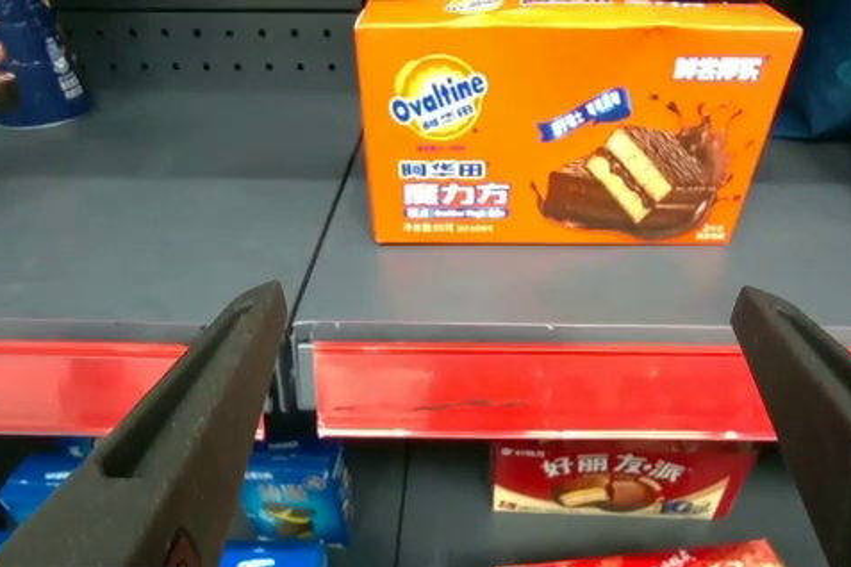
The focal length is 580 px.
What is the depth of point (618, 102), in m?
0.253
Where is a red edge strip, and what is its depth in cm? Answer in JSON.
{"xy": [441, 391], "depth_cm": 25.1}
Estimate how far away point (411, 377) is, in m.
0.249
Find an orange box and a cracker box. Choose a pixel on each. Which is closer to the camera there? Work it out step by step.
Orange box: pixel (568, 115), depth ≈ 25.5 cm
Cracker box: pixel (584, 478), depth ≈ 61.0 cm
Comparison: 25.5 < 61.0
Answer: orange box
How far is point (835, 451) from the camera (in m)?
0.089
